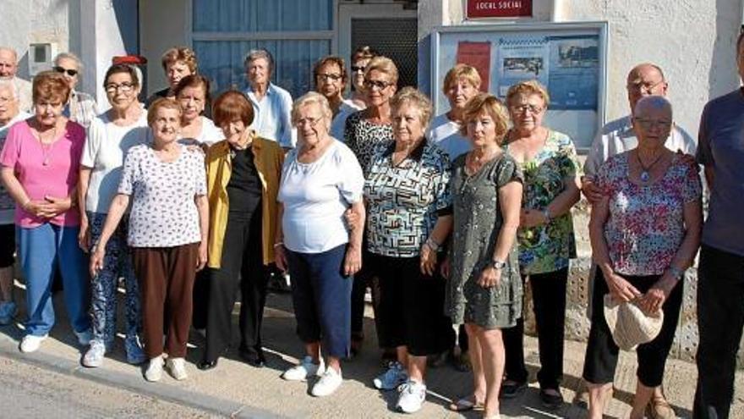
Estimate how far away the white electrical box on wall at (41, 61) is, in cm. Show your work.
Endpoints: (34, 42), (34, 75)
Physical span ≈ 29.2 cm
Span in the image = 75 − 42 = 33 px
Focal length ≈ 830 px
Depth = focal length × physical span / span in the image = 830 × 29.2 / 33 = 734.4 cm
